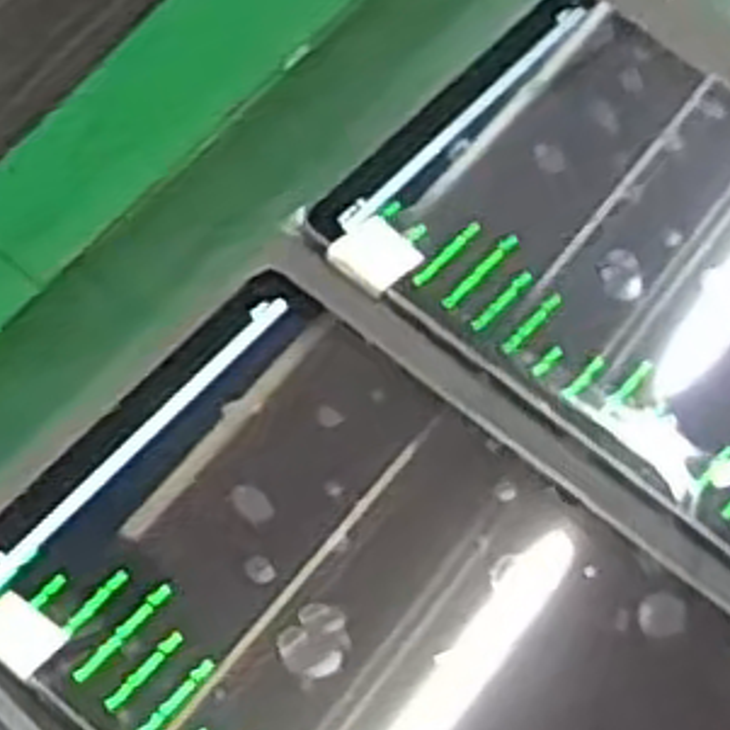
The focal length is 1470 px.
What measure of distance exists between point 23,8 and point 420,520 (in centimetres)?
23.8

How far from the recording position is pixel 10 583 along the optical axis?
0.448m

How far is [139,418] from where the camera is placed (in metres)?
0.486

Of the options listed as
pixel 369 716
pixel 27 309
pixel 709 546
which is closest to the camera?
pixel 369 716

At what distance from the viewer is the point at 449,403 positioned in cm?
50.6

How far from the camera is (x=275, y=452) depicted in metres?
0.483

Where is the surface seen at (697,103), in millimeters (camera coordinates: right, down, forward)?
(125, -98, 587)

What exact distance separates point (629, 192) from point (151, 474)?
0.703 feet

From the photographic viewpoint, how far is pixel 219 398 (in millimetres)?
491

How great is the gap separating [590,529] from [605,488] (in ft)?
0.067

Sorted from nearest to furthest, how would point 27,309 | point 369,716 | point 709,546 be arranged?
point 369,716, point 709,546, point 27,309

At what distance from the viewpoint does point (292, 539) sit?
0.468 m

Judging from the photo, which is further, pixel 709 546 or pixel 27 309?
pixel 27 309

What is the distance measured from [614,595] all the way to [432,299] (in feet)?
0.408

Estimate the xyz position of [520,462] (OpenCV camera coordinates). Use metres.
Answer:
(0.052, 0.033, 0.498)

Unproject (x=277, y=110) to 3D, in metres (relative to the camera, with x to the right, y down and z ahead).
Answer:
(-0.036, -0.102, 0.611)

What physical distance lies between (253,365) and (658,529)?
14.6cm

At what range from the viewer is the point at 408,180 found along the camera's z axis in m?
0.553

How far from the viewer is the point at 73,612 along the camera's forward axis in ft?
1.460

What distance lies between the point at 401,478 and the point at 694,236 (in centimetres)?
15.5

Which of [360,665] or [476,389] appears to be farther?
[476,389]

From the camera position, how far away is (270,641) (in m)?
0.450
